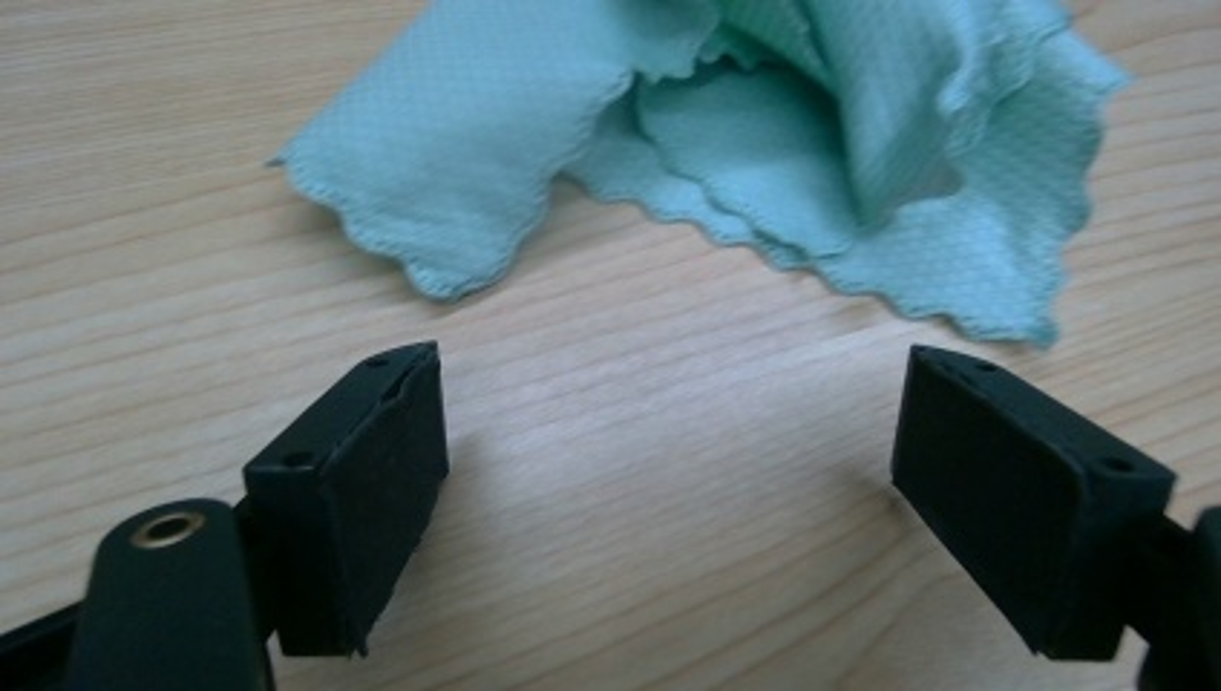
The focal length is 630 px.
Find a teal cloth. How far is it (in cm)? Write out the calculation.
Pixel: (868, 133)
Opposite edges: (318, 117), (1085, 175)
Size in the image = sqrt((1085 - 318)^2 + (175 - 117)^2) = 769 px
Real size: about 14.7 cm
Distance = focal length * real size / size in the image = 630 * 14.7 / 769 = 12.0 cm
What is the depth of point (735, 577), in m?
0.097
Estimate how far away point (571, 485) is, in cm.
10.3
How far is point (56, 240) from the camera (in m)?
0.126
